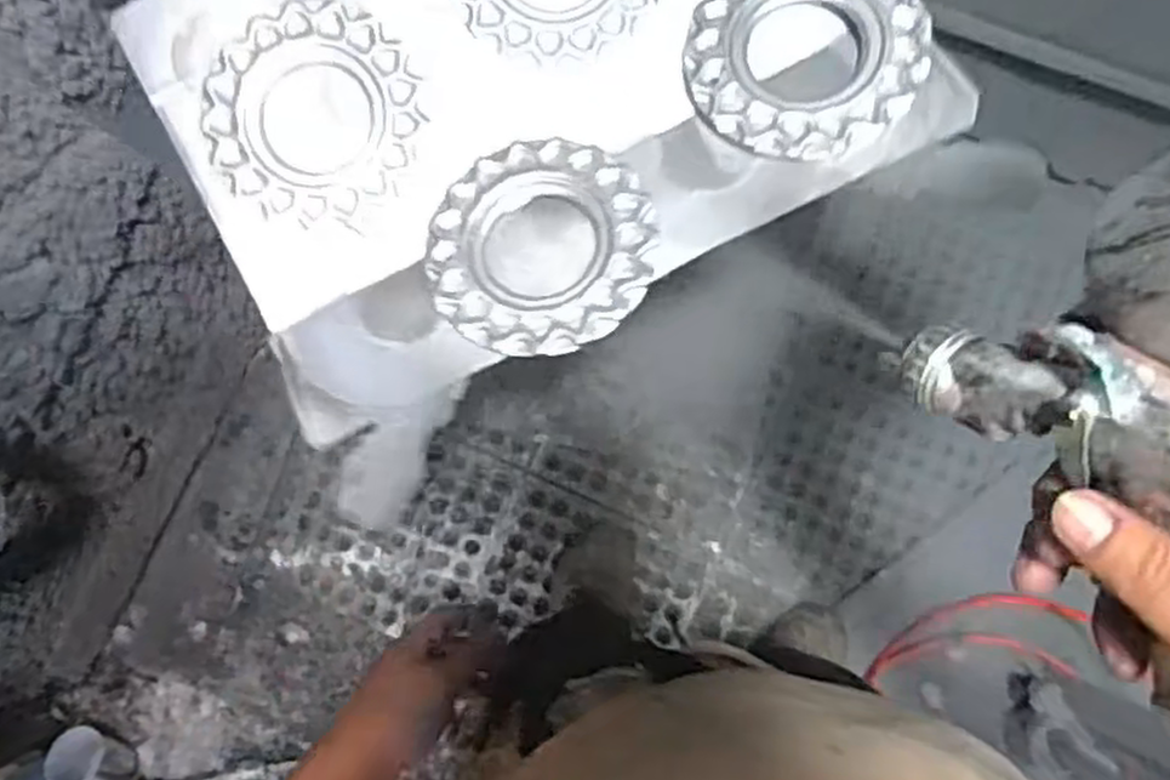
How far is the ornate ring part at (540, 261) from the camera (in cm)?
63.6
